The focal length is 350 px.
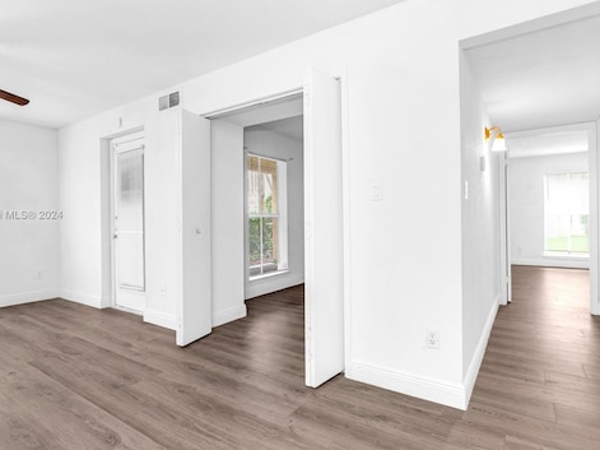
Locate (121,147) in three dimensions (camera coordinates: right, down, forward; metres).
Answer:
(-2.39, -1.05, 4.74)

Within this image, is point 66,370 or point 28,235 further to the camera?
point 28,235

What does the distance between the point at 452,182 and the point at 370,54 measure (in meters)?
1.07

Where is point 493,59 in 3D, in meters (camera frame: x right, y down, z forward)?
(1.51, -1.29, 2.65)

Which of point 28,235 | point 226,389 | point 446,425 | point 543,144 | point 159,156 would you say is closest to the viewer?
point 446,425

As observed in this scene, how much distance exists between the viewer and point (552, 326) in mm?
3649

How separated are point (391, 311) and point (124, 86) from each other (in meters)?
3.59

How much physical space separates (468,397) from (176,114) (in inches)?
127

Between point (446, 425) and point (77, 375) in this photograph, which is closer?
point (446, 425)

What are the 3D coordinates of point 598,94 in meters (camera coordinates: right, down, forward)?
(2.92, -1.27, 3.33)

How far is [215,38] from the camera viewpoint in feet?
9.13

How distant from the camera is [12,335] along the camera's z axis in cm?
373

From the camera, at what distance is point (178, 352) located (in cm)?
315

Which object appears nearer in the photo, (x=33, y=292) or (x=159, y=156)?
(x=159, y=156)

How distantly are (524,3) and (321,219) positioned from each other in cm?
170

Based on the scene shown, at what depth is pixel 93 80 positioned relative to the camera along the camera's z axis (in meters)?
3.68

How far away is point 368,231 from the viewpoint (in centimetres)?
245

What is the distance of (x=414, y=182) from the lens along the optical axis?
225 cm

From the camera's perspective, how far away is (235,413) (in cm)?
213

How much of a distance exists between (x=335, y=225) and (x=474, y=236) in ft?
3.43

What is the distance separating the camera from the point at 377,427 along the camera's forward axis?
195cm

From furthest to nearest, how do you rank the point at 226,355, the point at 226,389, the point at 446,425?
1. the point at 226,355
2. the point at 226,389
3. the point at 446,425

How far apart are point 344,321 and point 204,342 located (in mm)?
1532
